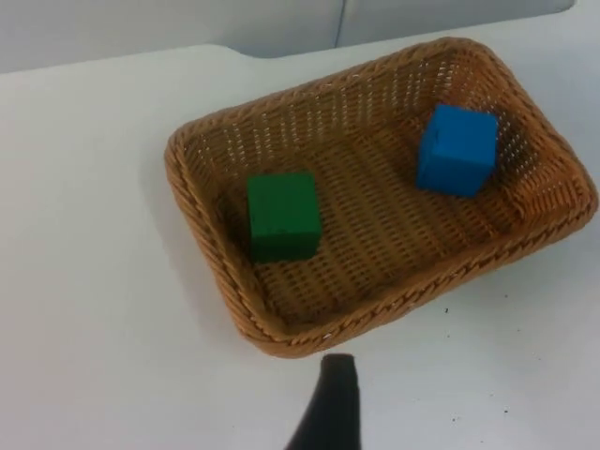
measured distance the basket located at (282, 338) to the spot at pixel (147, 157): 218 millimetres
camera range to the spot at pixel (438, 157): 443 millimetres
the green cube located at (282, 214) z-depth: 403 millimetres
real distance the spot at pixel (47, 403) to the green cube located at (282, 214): 204 millimetres
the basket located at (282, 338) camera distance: 358 millimetres
